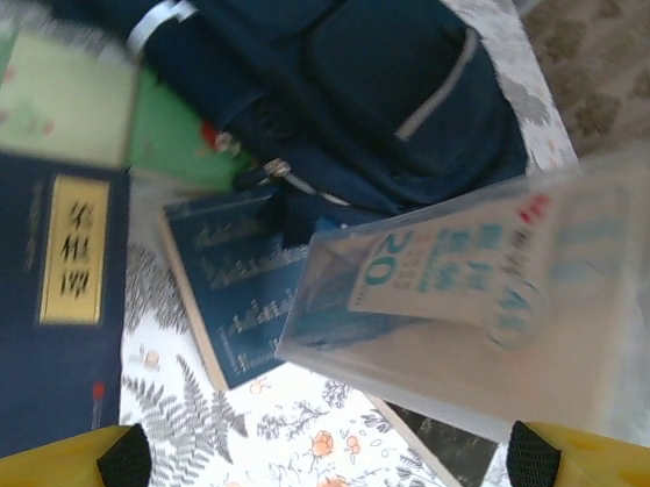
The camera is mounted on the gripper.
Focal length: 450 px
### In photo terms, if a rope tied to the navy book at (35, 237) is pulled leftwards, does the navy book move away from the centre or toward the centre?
Away from the centre

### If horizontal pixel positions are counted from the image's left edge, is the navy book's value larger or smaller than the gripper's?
Smaller

